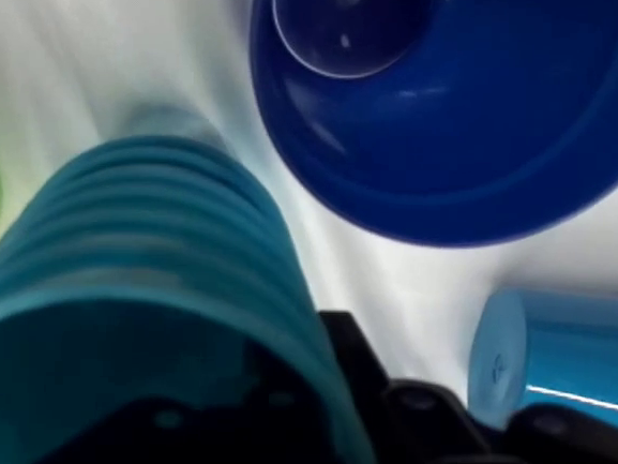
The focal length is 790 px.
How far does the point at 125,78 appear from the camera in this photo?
0.304 metres

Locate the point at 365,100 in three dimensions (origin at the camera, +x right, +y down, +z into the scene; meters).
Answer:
(0.020, -0.049, 0.303)

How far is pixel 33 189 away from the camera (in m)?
0.316

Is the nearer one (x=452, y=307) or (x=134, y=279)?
(x=134, y=279)

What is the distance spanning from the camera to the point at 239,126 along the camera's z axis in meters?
0.316

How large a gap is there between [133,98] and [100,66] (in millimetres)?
17

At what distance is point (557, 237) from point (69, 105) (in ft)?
0.685

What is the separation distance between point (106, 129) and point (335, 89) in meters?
0.091

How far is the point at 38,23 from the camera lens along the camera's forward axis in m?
0.292

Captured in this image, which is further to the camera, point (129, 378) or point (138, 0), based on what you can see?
point (138, 0)

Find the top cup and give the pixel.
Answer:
(80,368)

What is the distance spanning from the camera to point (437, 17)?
30.1 centimetres

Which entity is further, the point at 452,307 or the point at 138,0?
the point at 452,307

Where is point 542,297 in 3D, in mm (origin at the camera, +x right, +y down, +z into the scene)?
(87, 26, 320)

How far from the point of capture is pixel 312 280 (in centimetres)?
34.6

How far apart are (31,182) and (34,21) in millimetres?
64

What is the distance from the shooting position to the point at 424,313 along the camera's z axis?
35.6 cm

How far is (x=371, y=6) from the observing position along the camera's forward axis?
0.992ft
